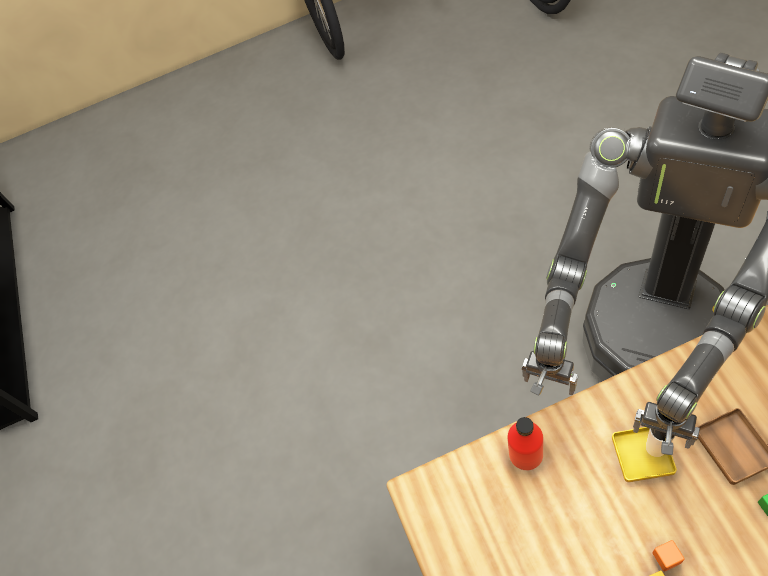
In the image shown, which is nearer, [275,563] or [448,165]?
[275,563]

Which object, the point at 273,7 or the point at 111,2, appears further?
the point at 273,7

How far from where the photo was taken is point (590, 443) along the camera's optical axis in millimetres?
1876

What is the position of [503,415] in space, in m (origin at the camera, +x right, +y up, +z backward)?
(0.465, -0.496, -2.734)

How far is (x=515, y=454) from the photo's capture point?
178.7 cm

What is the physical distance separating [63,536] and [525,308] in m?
2.09

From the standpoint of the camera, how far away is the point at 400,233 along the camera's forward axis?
10.805 ft

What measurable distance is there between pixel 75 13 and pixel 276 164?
54.41 inches

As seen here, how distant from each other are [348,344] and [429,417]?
493 mm

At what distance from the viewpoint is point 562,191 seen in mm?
3250

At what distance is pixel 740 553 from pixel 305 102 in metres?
3.06

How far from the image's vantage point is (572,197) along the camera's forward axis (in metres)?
3.22

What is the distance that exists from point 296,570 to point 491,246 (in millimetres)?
1576

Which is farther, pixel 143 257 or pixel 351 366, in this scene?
pixel 143 257

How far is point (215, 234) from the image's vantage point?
3502 millimetres

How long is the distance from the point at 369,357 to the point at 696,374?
1622mm

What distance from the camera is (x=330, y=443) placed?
2.80 meters

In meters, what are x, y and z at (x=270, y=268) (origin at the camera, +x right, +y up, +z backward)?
(-0.537, 0.092, -3.325)

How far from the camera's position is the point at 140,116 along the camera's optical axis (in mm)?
4090

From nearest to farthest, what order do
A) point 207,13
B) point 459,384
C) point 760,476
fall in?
point 760,476 < point 459,384 < point 207,13

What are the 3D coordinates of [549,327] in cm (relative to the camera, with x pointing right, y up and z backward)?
(40.4, -9.6, -171.4)

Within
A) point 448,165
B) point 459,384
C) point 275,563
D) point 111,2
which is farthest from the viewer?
point 111,2

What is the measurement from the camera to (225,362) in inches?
121.87
